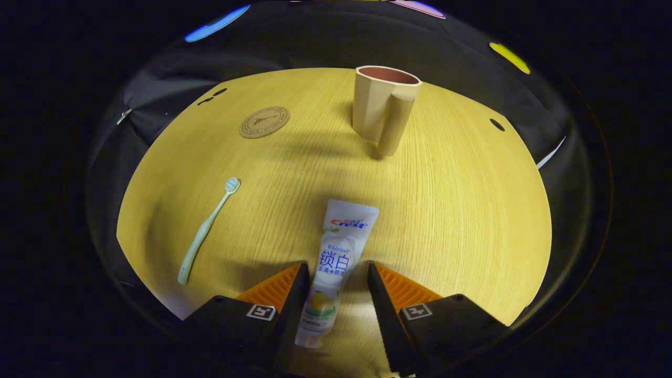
Compare the depth of point x=258, y=116 and point x=264, y=208; which is closer to the camera?
point x=264, y=208
hey which is further back, point x=313, y=264 or point x=272, y=156
point x=272, y=156
Give me the depth of point x=431, y=185. [mm] Number only.
183
Quick check: how far is point x=272, y=156 from point x=438, y=171 in mm? Number only.
221
how far point x=284, y=209 from point x=264, y=208
[mm] Number only.
24
what depth is point x=284, y=209 at
[mm] Number only.
172
What is the distance between the camera and point x=438, y=171 in mm? Number only.
192
